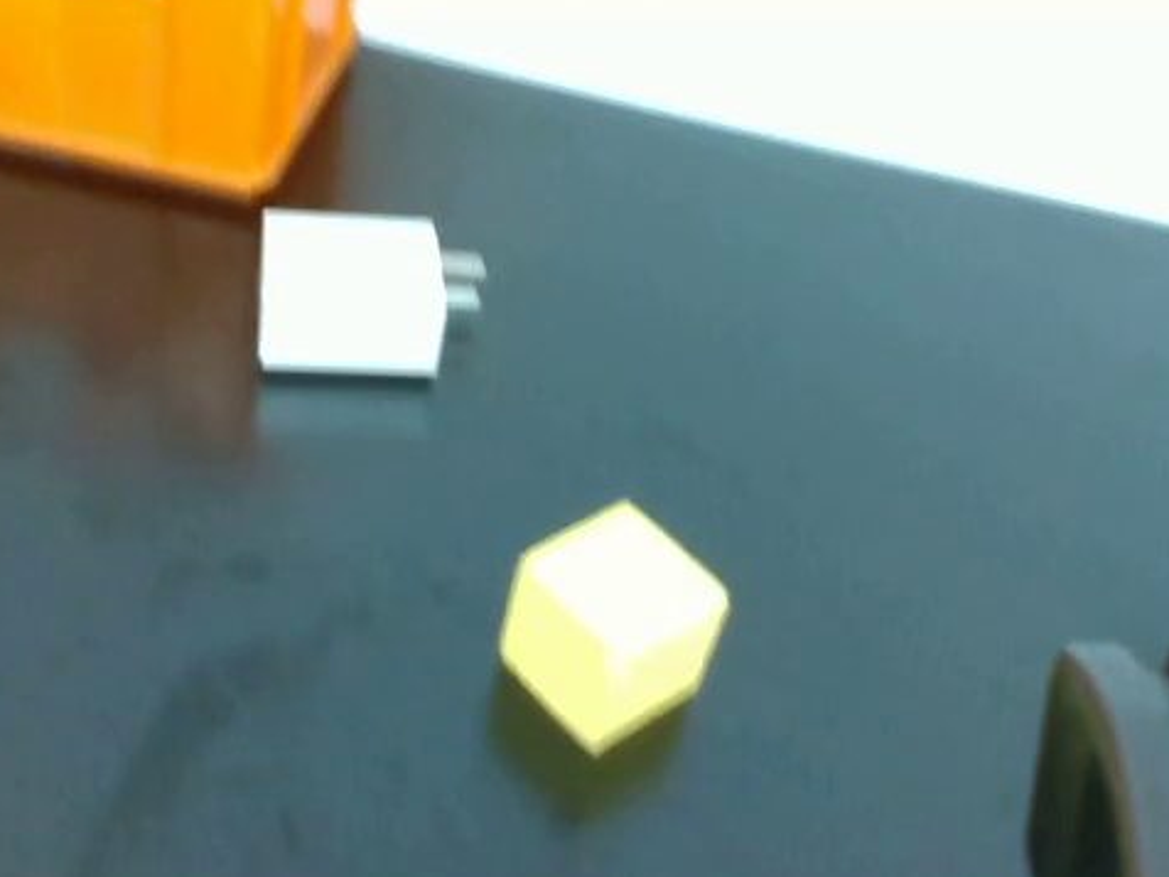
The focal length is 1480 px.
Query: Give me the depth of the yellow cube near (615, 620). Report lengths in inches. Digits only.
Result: 13.5
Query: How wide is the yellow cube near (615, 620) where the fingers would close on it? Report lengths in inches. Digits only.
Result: 2.0
